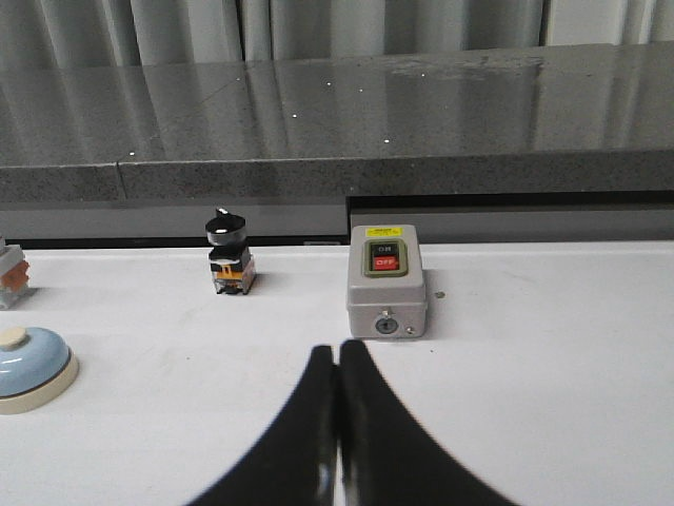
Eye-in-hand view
Taking depth into account, the spot at column 114, row 33 and the spot at column 409, row 210 are 0.845m apart.
The depth of the spot at column 260, row 334 is 0.415m.
Of the spot at column 273, row 196 and the spot at column 289, row 489, nearest the camera position is the spot at column 289, row 489.
The z-distance from the camera to the spot at column 399, row 451 is 0.072m.
The range from the camera to the spot at column 497, row 257 is 0.494m.
